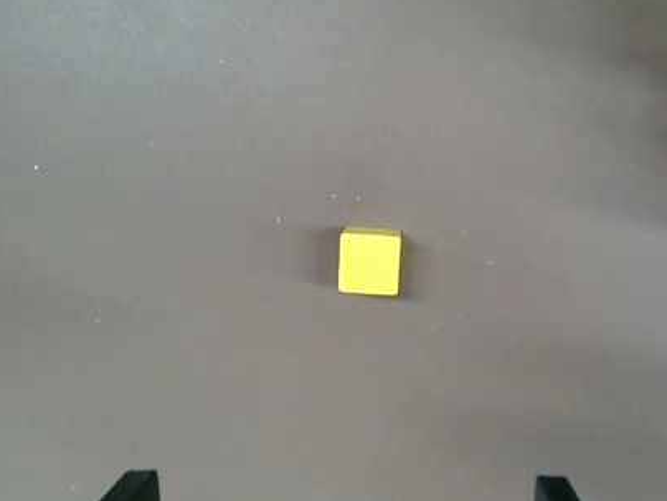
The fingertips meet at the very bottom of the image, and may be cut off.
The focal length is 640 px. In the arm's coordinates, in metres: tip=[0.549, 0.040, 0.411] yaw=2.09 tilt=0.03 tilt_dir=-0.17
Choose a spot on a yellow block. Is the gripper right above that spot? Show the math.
Yellow block: pixel (370, 252)
Going straight down, the gripper lands at: (386, 269)
Error right in the image: about -0.012 m
Error up in the image: about 0.015 m
Image right, in the arm's axes = (cos(yaw), sin(yaw)) = (cos(2.09), sin(2.09)) = (-0.496, 0.868)
Image up, in the arm's axes = (-sin(yaw), cos(yaw)) = (-0.868, -0.496)
Move = error right * image right + error up * image up = -0.012 * (-0.496, 0.868) + 0.015 * (-0.868, -0.496) = (-0.007, -0.018) m
Target = tip + move = (0.549, 0.040) + (-0.007, -0.018) = (0.542, 0.022) m
Distance to move = sqrt((-0.007)^2 + (-0.018)^2) = 0.019 m
Lined up (within 0.02 m)? 0.019 < 0.02, so yes
